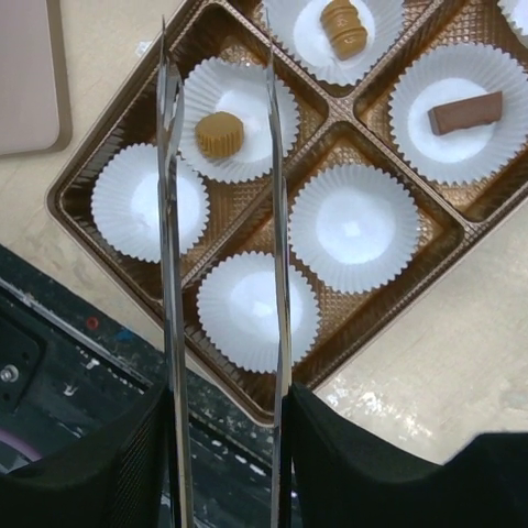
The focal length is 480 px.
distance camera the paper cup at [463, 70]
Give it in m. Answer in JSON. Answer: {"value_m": 0.26}
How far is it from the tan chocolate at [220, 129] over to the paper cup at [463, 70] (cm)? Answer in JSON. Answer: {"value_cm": 14}
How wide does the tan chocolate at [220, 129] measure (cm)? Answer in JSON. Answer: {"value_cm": 3}
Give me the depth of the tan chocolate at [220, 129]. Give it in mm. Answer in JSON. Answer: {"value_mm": 293}
